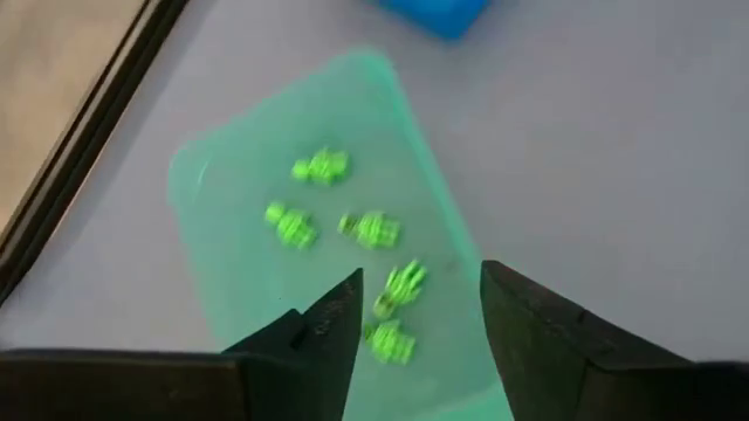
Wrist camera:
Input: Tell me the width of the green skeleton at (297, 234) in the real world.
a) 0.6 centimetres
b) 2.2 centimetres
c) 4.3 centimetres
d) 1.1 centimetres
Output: b
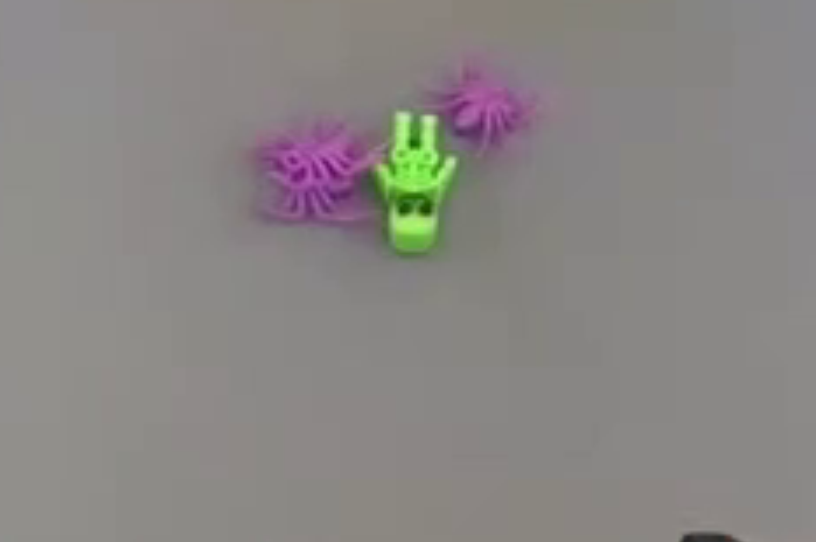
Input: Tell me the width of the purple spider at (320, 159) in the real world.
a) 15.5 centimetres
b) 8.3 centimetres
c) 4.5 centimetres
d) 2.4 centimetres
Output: d
